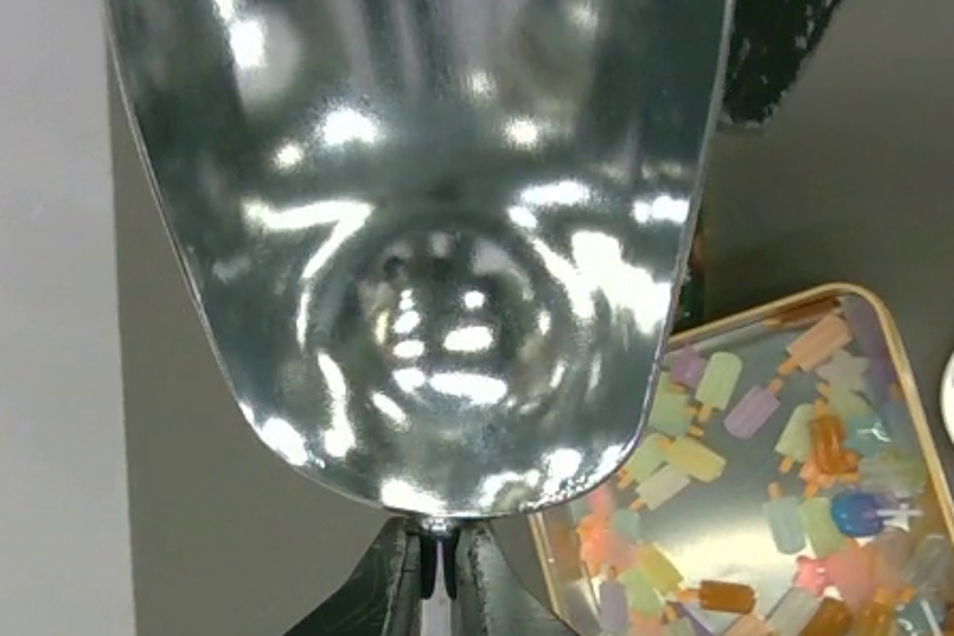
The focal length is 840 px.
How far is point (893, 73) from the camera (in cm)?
37.8
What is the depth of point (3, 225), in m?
0.597
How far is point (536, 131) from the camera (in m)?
0.090
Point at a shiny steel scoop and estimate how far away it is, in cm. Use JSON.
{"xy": [425, 131], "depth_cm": 9.1}
